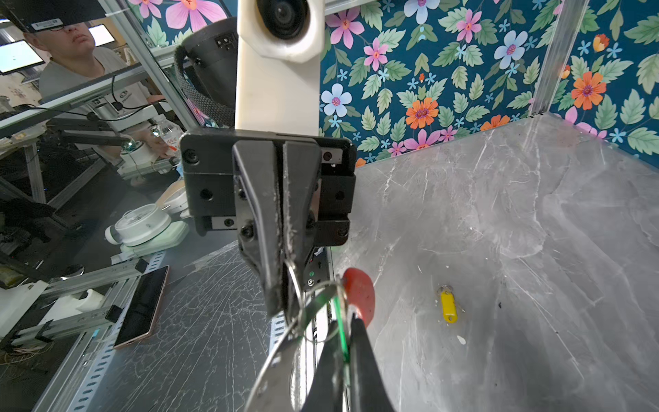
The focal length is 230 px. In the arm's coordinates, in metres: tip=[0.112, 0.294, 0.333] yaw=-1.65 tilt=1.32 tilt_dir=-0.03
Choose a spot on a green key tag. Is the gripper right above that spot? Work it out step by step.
Green key tag: pixel (342, 331)
Spot straight below the gripper: (342, 330)
Error right in the image ≈ 0.002 m
Error up in the image ≈ -0.006 m
Image right, in the arm's axes = (cos(yaw), sin(yaw)) = (cos(-1.65), sin(-1.65)) = (-0.079, -0.997)
Image up, in the arm's axes = (-sin(yaw), cos(yaw)) = (0.997, -0.079)
Move = error right × image right + error up × image up = 0.002 × (-0.079, -0.997) + (-0.006) × (0.997, -0.079) = (-0.006, -0.002) m
New position = tip + move = (0.112, 0.294) + (-0.006, -0.002) = (0.106, 0.292) m
Length of the move = √((-0.006)² + (-0.002)²) = 0.006 m
Lined up (within 0.02 m)? 0.006 < 0.02, so yes
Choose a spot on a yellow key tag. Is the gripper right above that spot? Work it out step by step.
Yellow key tag: pixel (449, 307)
Spot straight below the gripper: (342, 330)
Error right in the image ≈ 0.110 m
Error up in the image ≈ 0.138 m
Image right, in the arm's axes = (cos(yaw), sin(yaw)) = (cos(-1.65), sin(-1.65)) = (-0.079, -0.997)
Image up, in the arm's axes = (-sin(yaw), cos(yaw)) = (0.997, -0.079)
Move = error right × image right + error up × image up = 0.110 × (-0.079, -0.997) + 0.138 × (0.997, -0.079) = (0.129, -0.121) m
New position = tip + move = (0.112, 0.294) + (0.129, -0.121) = (0.241, 0.173) m
Length of the move = √(0.129² + (-0.121)²) = 0.177 m
Lined up (within 0.02 m)? 0.177 ≥ 0.02, so no
